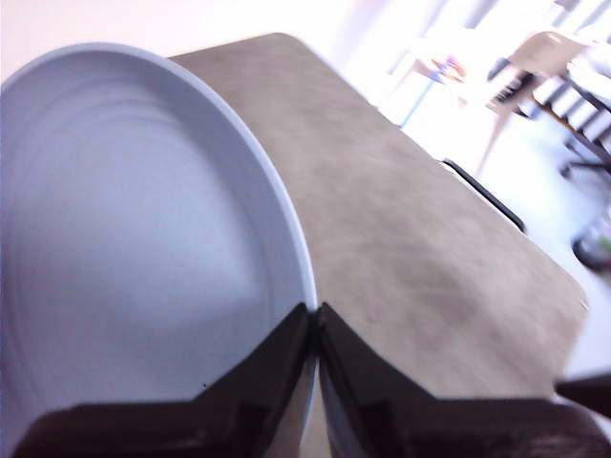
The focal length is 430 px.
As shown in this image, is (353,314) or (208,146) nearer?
(208,146)

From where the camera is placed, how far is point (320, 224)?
0.620 meters

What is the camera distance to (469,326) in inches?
23.89

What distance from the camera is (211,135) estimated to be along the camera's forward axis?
15.5 cm

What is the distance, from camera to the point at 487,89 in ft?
5.466

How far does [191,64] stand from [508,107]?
1.533 metres

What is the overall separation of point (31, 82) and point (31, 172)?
38 millimetres

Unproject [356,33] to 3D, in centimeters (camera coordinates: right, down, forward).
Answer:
(11.5, -51.5, 114.4)

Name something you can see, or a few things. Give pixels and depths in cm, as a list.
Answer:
- blue plate (125, 239): 17.5 cm

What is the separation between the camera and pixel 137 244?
17.3cm

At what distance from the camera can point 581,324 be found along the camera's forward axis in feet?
2.259

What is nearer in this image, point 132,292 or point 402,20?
point 132,292

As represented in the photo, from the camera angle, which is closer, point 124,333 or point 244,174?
point 244,174

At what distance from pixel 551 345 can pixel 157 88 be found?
0.668 meters

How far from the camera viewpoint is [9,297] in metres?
0.194

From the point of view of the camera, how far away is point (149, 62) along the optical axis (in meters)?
0.152

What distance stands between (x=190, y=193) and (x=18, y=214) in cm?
8.3

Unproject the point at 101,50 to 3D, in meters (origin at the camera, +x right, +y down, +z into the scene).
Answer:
(-0.074, -0.063, 0.152)
